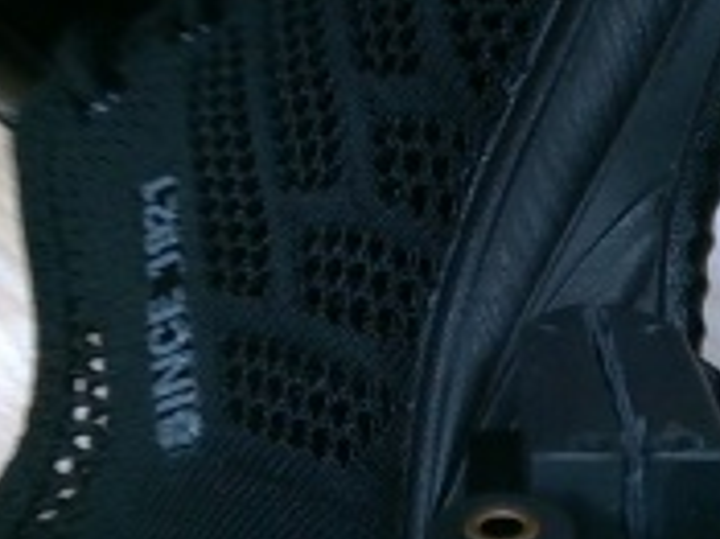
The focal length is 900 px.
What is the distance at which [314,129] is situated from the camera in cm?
17.3

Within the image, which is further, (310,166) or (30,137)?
(30,137)

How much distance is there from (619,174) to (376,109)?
70mm

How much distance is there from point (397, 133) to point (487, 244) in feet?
0.17

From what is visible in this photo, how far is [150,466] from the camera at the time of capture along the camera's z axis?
18.5cm

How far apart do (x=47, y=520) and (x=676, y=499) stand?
0.16 metres

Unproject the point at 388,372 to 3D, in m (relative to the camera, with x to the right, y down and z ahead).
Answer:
(0.005, 0.016, 0.143)

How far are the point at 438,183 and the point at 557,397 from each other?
66 millimetres

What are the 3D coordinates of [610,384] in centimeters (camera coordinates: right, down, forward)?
(2.4, 1.1, 8.3)

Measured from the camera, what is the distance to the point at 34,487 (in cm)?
20.0

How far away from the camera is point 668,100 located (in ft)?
0.33

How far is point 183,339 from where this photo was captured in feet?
0.61

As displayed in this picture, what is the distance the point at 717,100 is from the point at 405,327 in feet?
0.20

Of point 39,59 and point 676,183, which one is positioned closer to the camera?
point 676,183

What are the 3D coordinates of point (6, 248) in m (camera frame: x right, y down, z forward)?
(-0.082, -0.004, 0.230)

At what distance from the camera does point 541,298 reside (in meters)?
0.10

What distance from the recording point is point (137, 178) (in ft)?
0.66

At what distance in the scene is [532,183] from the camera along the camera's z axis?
0.11 m

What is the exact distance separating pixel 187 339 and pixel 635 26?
114 mm

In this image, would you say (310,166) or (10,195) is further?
(10,195)

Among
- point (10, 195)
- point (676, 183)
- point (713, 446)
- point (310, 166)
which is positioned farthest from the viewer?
point (10, 195)

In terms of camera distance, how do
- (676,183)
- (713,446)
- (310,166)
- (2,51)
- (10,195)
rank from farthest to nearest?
(10,195) > (2,51) > (310,166) > (676,183) > (713,446)

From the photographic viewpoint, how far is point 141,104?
0.20 metres
